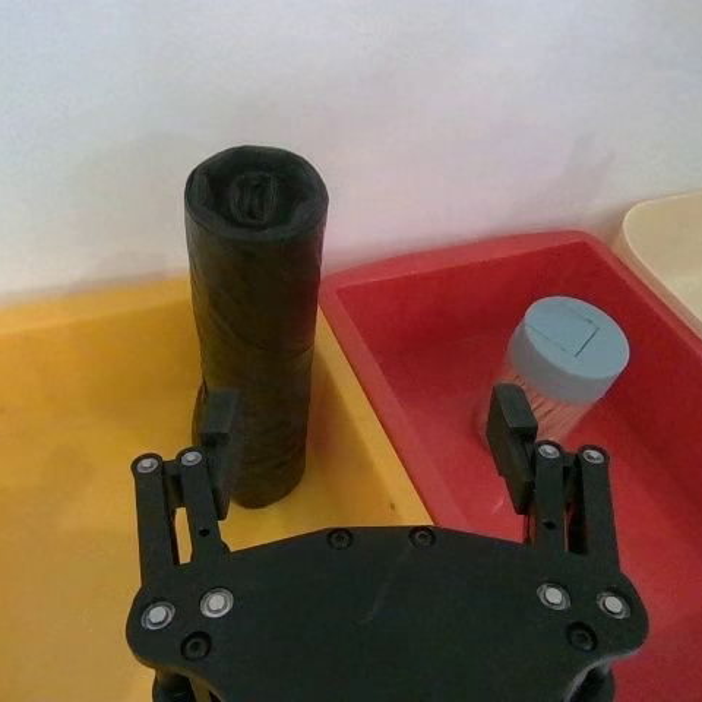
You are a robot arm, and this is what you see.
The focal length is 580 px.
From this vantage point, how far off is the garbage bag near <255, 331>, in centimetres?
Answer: 18.8
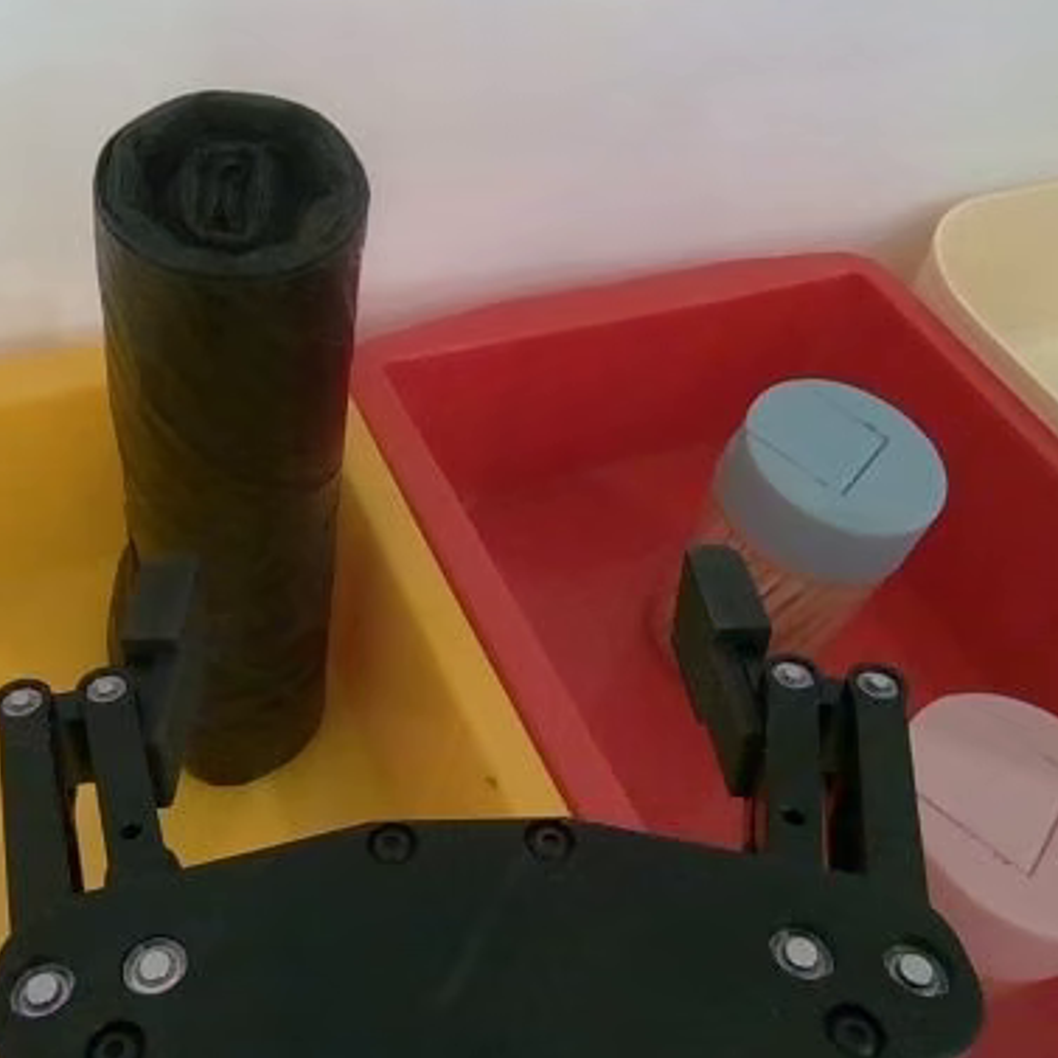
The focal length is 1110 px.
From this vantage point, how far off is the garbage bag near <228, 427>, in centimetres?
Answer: 18.5
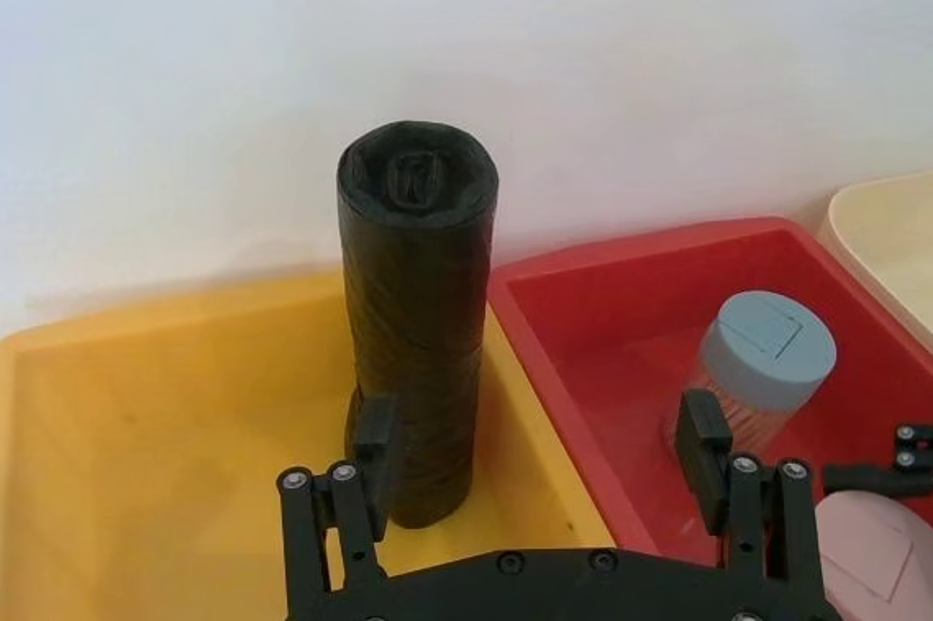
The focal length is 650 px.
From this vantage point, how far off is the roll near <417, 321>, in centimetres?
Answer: 18.5
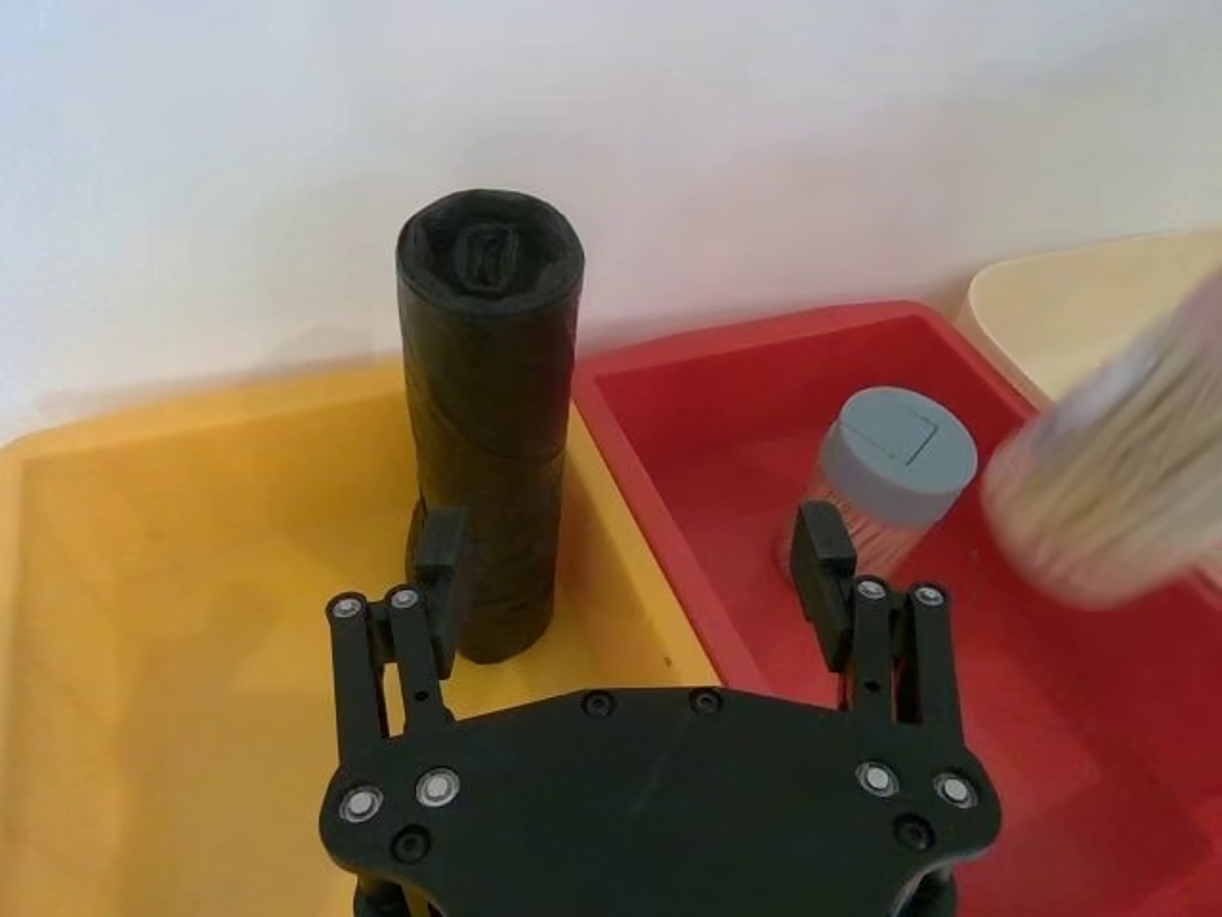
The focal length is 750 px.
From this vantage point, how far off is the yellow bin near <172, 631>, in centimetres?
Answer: 26.4
